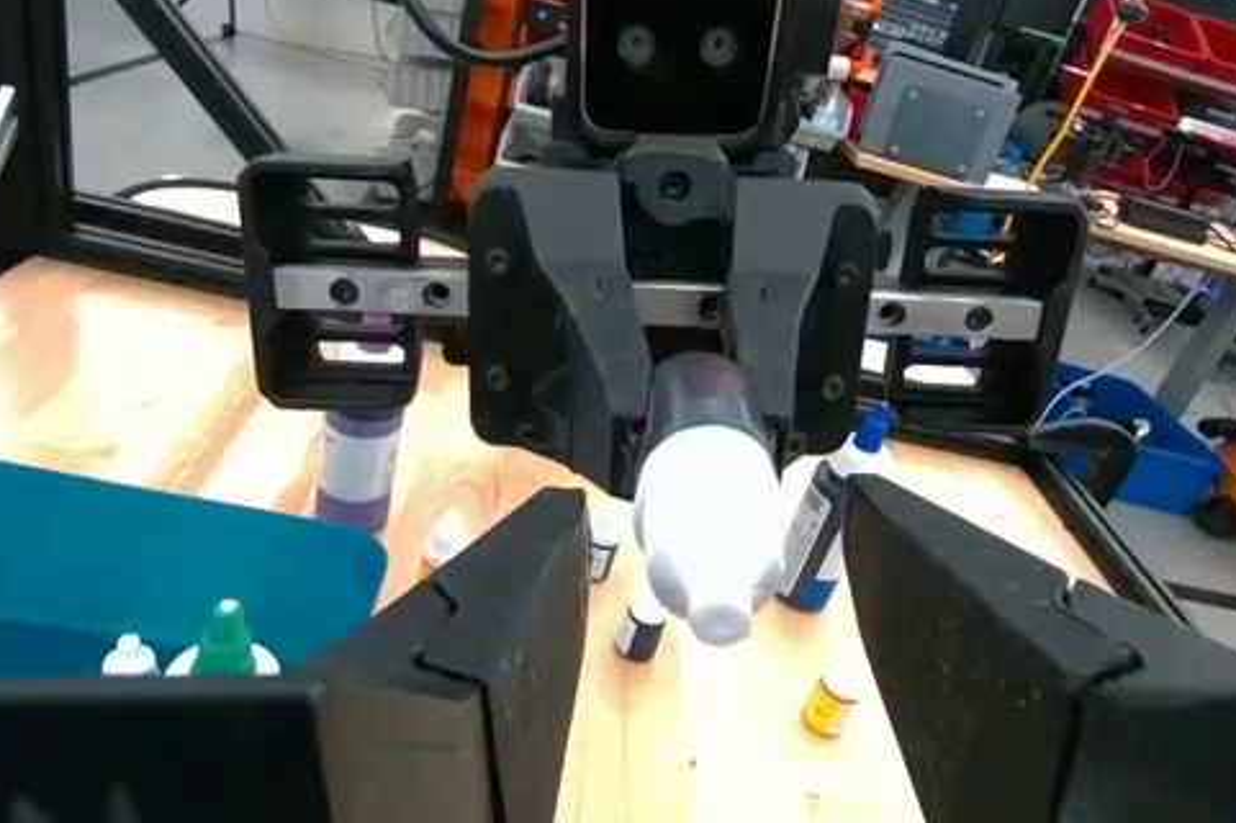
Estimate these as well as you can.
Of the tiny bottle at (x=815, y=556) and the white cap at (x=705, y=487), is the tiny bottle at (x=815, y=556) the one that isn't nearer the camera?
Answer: yes
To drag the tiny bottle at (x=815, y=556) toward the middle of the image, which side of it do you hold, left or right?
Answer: left
